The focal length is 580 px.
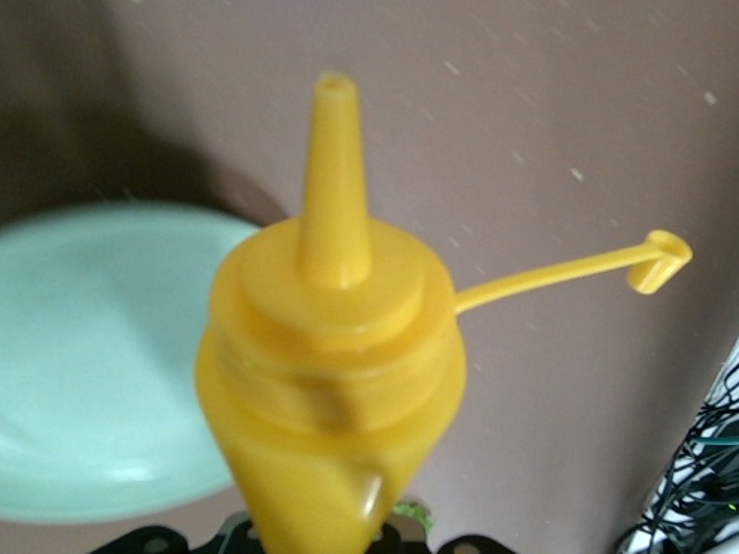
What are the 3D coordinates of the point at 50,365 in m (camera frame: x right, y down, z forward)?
(-0.146, 0.040, 0.264)

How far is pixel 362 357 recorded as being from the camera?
0.307ft

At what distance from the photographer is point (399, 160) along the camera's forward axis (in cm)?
27.2

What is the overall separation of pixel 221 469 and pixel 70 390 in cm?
10.0

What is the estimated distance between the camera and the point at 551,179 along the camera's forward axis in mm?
321

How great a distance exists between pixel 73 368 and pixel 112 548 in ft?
0.59

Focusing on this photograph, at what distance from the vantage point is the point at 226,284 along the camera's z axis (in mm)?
96

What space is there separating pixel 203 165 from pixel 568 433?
460 millimetres

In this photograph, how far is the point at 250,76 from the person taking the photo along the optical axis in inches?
8.65

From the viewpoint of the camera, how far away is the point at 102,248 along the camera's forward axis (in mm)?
231

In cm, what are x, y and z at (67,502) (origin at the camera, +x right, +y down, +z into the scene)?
(-15.9, 11.9, 30.3)

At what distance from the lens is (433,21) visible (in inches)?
9.23

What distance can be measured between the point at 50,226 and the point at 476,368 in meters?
0.30

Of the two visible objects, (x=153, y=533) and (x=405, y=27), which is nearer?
(x=153, y=533)

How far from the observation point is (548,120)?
0.956 feet

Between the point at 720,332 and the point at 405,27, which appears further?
the point at 720,332

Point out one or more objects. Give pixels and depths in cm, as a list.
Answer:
- bottle [330,412]: 9.4 cm

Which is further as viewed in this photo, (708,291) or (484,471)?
(484,471)
